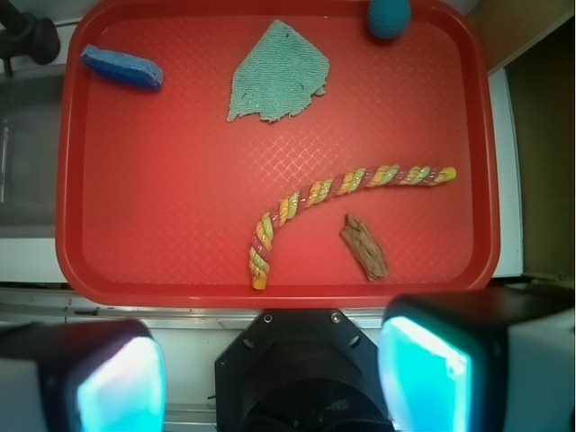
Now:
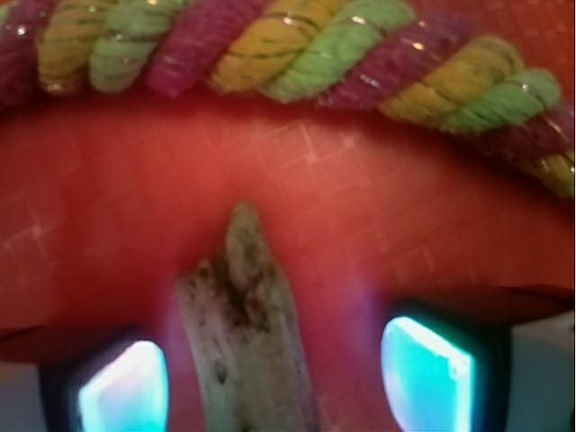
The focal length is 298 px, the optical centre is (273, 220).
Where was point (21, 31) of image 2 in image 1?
[304, 200]
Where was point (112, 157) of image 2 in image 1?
[320, 215]
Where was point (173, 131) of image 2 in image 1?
[329, 205]
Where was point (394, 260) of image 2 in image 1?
[382, 212]
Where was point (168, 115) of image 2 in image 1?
[327, 203]
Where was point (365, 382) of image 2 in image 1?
[388, 240]
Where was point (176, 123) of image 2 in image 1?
[329, 204]
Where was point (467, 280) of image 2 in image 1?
[400, 210]
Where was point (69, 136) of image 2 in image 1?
[310, 214]
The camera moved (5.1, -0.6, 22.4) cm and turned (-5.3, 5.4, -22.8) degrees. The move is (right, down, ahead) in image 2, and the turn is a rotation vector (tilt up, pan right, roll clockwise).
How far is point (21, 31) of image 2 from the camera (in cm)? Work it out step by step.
Same point in image 1: (304, 200)
Lens distortion: too large to triangulate
Estimated depth ≈ 3.9 cm
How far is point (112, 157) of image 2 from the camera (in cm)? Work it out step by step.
Same point in image 1: (320, 215)
Lens distortion: small
Without the rotation = (320, 215) rotated by (5.3, -5.4, 22.8) degrees = (296, 201)
Parallax in x = 296 - 112 = 184 px
Pixels from centre = 296 - 273 = 23 px
Depth = (focal length * move right - pixels from centre * move ahead) / parallax = (298 * 5.1 - 23 * 22.4) / 184 = (1519.8 - 515.2) / 184 = 1004.6 / 184 = 5.5 cm
